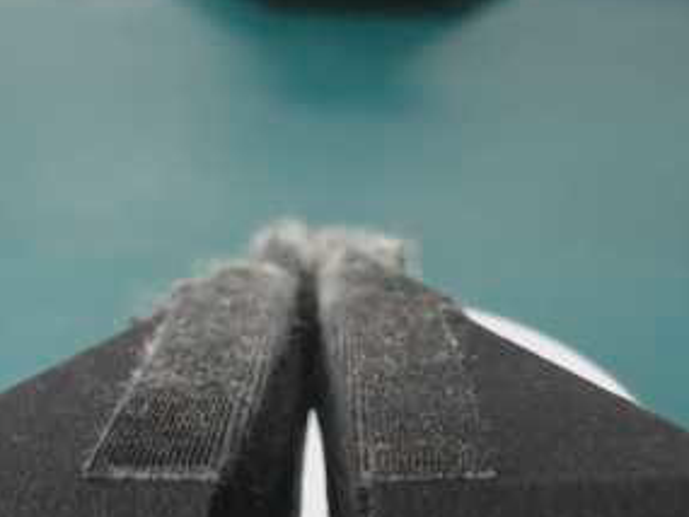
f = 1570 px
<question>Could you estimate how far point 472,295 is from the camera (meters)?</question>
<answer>Close to 0.584 meters.</answer>
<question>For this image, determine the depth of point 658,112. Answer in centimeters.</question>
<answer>68.7 centimeters.</answer>
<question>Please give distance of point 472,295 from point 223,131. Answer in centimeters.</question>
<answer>The distance is about 13.8 centimeters.</answer>
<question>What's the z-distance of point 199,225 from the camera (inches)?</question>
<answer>About 23.8 inches from the camera.</answer>
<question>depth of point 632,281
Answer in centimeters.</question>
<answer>About 59.7 centimeters.</answer>
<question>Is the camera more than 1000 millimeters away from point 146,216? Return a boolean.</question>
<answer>false</answer>
